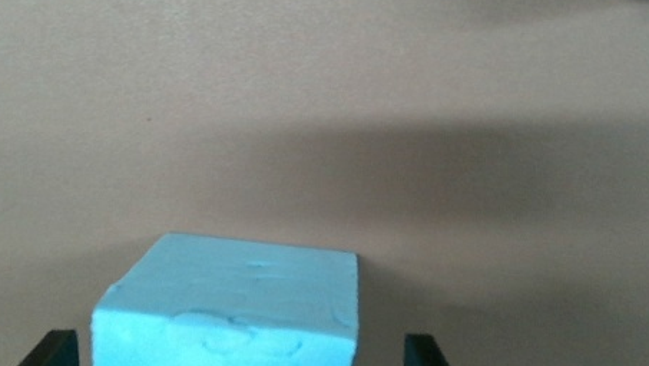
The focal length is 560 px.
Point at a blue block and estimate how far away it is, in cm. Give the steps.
Location: (224, 339)
Endpoints: (93, 359), (351, 362)
Size in pixels = √((351 - 93)² + (362 - 359)²) = 258 px
Physical size ≈ 6.1 cm
Distance from the camera = focal length · physical size / size in pixels = 560 · 6.1 / 258 = 13.2 cm
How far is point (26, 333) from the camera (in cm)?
20.7
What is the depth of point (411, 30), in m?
0.17
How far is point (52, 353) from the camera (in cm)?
13.4
